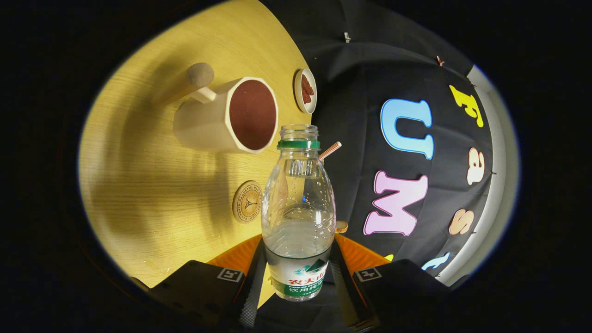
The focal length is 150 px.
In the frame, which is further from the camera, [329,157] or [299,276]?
[329,157]

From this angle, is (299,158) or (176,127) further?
(176,127)

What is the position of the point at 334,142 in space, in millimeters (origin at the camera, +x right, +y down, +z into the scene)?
(154, -157, 660)

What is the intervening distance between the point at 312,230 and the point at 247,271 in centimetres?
5.7

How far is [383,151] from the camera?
1.947 ft

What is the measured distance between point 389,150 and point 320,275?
647 mm

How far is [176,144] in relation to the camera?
5.67 inches

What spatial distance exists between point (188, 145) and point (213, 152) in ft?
0.191

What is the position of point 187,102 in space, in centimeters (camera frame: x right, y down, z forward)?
(-13.7, -9.8, 12.6)

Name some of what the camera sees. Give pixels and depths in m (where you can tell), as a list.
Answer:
- small white dish (305, 90): 0.499 m
- round wooden coaster (247, 201): 0.277 m
- cream octagonal cup (231, 115)
- wooden table (152, 194)
- clear plastic bottle (298, 208)

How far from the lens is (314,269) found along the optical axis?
0.327 feet

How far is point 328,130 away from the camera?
668 mm

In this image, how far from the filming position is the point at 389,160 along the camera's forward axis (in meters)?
0.587

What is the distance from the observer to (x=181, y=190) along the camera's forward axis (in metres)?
0.152

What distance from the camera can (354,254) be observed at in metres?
0.095

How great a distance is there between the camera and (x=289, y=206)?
100 millimetres

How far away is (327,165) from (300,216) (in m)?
0.592
